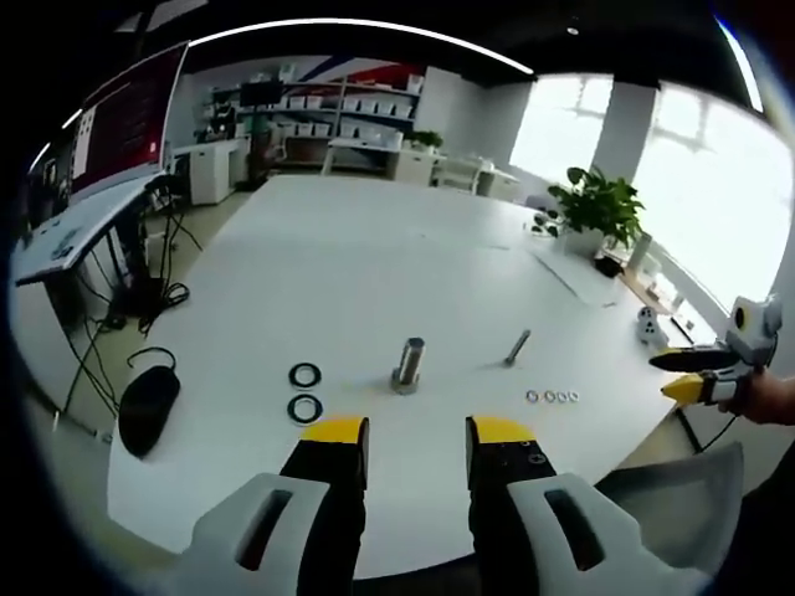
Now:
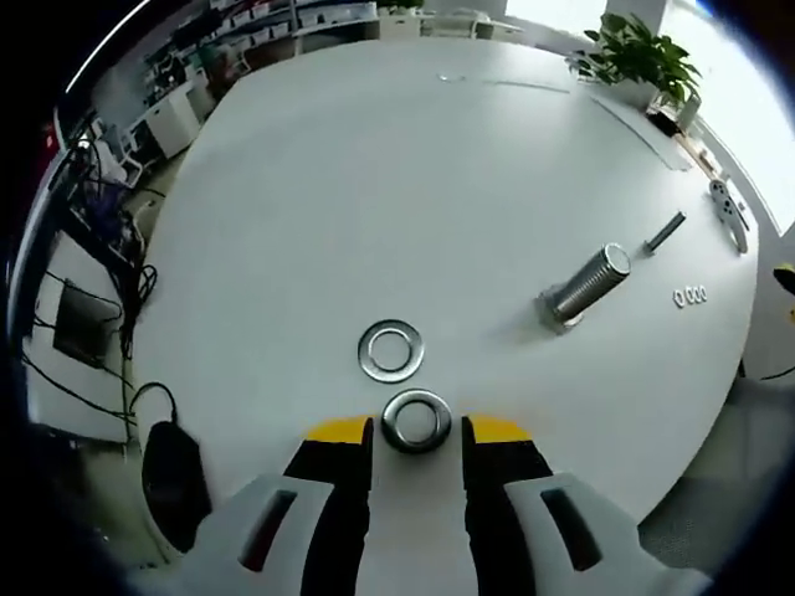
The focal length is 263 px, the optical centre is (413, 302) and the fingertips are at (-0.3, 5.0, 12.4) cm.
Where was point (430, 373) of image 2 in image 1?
[320, 392]
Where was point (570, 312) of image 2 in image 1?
[405, 380]
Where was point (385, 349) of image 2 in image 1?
[303, 376]
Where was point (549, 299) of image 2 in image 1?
[396, 370]
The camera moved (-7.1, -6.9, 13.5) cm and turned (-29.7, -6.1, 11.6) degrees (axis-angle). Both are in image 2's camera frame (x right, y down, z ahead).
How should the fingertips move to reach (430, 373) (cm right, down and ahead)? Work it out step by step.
In image 1: (320, 392)
Lens distortion: too large to triangulate
Depth by eye ≈ 14.2 cm
Right of the camera = (x - centre x) × depth / focal length = (430 - 413) × 14.2 / 263 = 0.9 cm
Down from the camera = (y - centre y) × depth / focal length = (373 - 302) × 14.2 / 263 = 3.8 cm
From the fingertips = (right, down, depth) - fingertips = (0.9, 3.8, 14.2) - (-0.3, 5.0, 12.4) = (1.2, -1.2, 1.8) cm
Would closing now pinch that exact spot? no
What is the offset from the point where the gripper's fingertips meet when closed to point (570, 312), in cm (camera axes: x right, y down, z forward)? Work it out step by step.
In image 1: (405, 380)
Lens distortion: too large to triangulate
Depth by eye ≈ 13.4 cm
Right of the camera ≈ 9.2 cm
Down from the camera ≈ 0.6 cm
From the fingertips = (right, down, depth) - fingertips = (9.2, 0.6, 13.4) - (-0.3, 5.0, 12.4) = (9.5, -4.4, 1.0) cm
Would closing now pinch that exact spot? no
